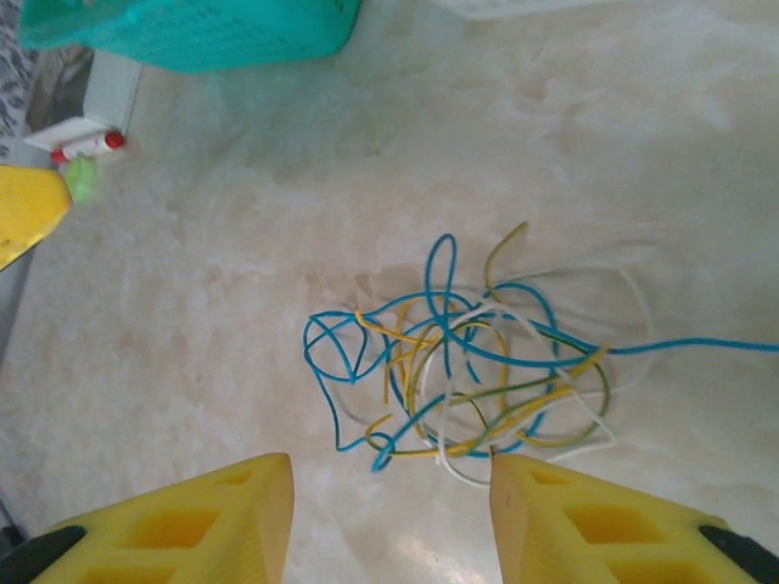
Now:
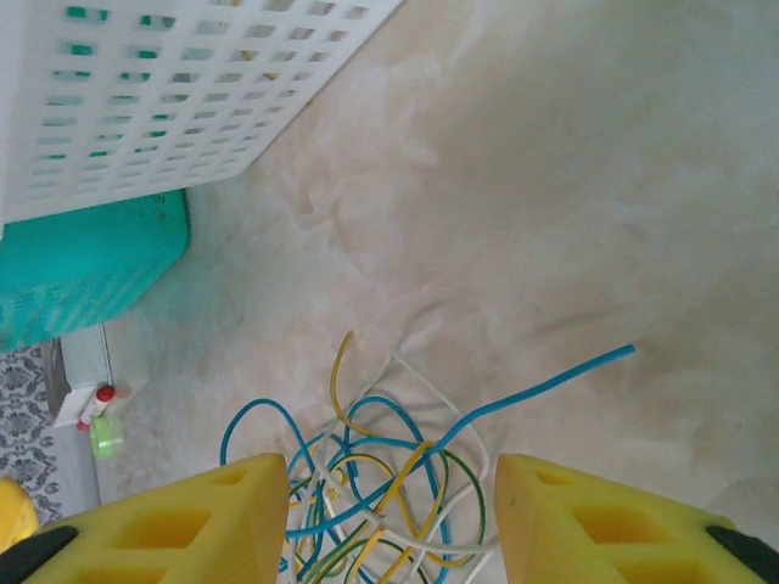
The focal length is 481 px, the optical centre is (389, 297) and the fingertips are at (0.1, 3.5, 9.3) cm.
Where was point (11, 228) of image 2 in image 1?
out of view
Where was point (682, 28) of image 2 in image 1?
out of view
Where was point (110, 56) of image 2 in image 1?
out of view
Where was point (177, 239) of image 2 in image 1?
[336, 38]
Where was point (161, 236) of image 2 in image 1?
[327, 26]
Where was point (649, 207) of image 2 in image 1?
out of view
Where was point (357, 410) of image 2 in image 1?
[499, 289]
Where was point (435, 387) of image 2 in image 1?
[600, 306]
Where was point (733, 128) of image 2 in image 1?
out of view
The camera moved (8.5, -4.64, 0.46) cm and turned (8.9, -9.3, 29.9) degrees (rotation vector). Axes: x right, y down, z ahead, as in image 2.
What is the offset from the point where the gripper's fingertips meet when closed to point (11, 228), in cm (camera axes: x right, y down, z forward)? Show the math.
Same point in image 1: out of view, so can't triangulate
Depth: about 20.9 cm
Right of the camera: about -16.7 cm
Down from the camera: about -3.0 cm
Offset = (right, down, depth) - fingertips = (-16.7, -3.0, 20.9) - (0.1, 3.5, 9.3) = (-16.8, -6.5, 11.6) cm
Between the fingers? no
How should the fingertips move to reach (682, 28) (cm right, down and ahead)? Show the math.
Same point in image 1: out of view, so can't triangulate
Depth: about 9.6 cm
Right of the camera = (x - centre x) * depth / focal length = (682 - 389) * 9.6 / 481 = 5.8 cm
Down from the camera = (y - centre y) * depth / focal length = (28 - 297) * 9.6 / 481 = -5.4 cm
Offset = (right, down, depth) - fingertips = (5.8, -5.4, 9.6) - (0.1, 3.5, 9.3) = (5.7, -8.9, 0.3) cm
Between the fingers? no
